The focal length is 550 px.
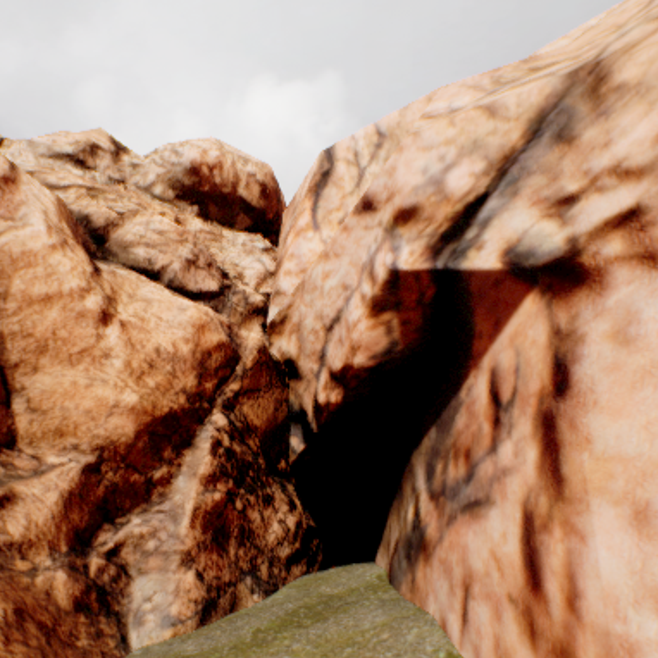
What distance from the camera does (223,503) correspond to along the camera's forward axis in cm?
920

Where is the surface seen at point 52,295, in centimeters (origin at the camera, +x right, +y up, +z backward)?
(-410, 48, -793)

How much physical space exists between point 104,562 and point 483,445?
5964mm

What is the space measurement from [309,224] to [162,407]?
481 centimetres

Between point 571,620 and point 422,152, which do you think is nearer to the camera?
point 571,620

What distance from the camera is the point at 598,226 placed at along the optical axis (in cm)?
524

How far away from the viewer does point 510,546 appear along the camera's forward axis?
5248 mm

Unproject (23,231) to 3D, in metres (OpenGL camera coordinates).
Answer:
(-4.44, 1.38, -7.85)

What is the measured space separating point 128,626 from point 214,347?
4.71 meters

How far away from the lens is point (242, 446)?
9778 mm

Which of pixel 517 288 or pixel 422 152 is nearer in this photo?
pixel 517 288

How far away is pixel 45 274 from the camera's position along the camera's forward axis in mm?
7913

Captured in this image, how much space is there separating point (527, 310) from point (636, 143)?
1.62 m

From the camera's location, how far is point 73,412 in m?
7.97

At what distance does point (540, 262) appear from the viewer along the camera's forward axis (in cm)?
574

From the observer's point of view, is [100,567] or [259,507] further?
[259,507]

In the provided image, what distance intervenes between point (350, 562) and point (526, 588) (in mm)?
8175

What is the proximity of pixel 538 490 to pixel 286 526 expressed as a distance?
6736 mm

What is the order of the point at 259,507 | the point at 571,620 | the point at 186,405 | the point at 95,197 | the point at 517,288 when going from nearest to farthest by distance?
the point at 571,620
the point at 517,288
the point at 186,405
the point at 259,507
the point at 95,197

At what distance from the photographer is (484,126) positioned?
7179mm

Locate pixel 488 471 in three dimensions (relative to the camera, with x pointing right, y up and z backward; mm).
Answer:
(1718, -1586, -6073)

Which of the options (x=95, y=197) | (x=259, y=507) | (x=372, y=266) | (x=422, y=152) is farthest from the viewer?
(x=95, y=197)

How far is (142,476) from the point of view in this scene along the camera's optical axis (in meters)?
8.48
